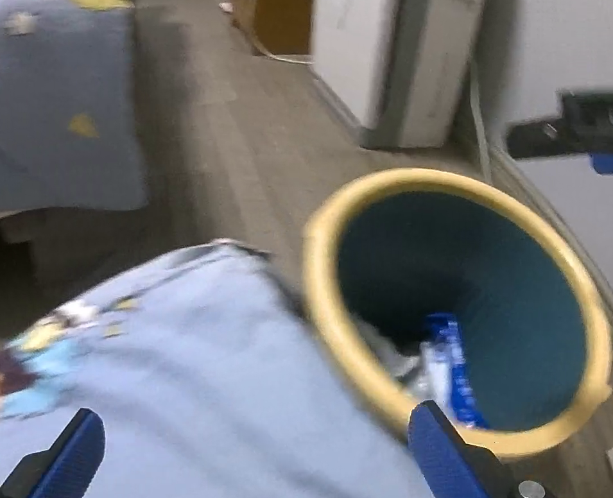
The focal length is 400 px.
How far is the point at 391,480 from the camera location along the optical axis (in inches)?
7.48

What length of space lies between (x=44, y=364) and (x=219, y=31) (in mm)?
1638

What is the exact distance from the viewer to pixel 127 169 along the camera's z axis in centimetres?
41.8

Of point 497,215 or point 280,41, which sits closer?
point 497,215

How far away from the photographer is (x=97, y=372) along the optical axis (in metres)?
0.216

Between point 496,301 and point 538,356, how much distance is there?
0.082m

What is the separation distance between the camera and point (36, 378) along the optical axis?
207 millimetres

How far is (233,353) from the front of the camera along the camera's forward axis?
238 millimetres

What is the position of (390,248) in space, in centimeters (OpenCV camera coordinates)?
(8.2, -0.2, 38.1)

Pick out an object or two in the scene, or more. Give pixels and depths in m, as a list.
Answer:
- bin [573,276]: 0.298 m
- blue cushion [194,392]: 0.217 m

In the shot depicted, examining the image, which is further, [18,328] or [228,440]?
[18,328]

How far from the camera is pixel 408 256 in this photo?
0.397 m

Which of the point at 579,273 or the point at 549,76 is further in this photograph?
the point at 549,76

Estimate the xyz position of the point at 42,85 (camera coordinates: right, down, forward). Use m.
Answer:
(-0.260, -0.180, 0.315)

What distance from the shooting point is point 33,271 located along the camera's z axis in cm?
54.7

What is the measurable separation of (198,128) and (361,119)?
373 mm

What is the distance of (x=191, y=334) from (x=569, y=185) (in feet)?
2.397

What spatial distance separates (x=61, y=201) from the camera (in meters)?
0.403
